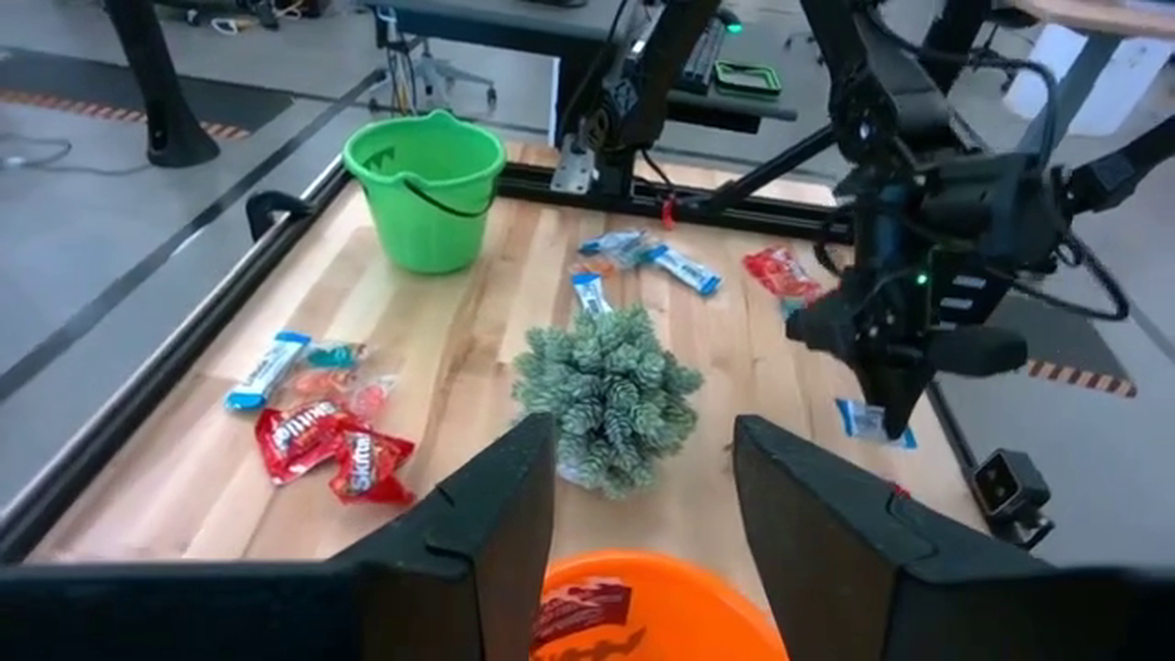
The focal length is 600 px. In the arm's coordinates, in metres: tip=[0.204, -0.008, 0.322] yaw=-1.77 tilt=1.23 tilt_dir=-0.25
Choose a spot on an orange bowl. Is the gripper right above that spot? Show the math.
Orange bowl: pixel (637, 606)
Where the gripper would land: below the image
Offset right in the image ≈ 0.045 m
Offset up in the image ≈ 0.081 m
Image right, in the arm's axes = (cos(yaw), sin(yaw)) = (cos(-1.77), sin(-1.77)) = (-0.198, -0.980)
Image up, in the arm's axes = (-sin(yaw), cos(yaw)) = (0.980, -0.198)
Move = offset right × image right + offset up × image up = 0.045 × (-0.198, -0.980) + 0.081 × (0.980, -0.198) = (0.070, -0.060) m
Target = tip + move = (0.204, -0.008) + (0.070, -0.060) = (0.274, -0.068) m
Length of the move = √(0.070² + (-0.060)²) = 0.092 m
Lined up (within 0.02 m)? 0.092 ≥ 0.02, so no
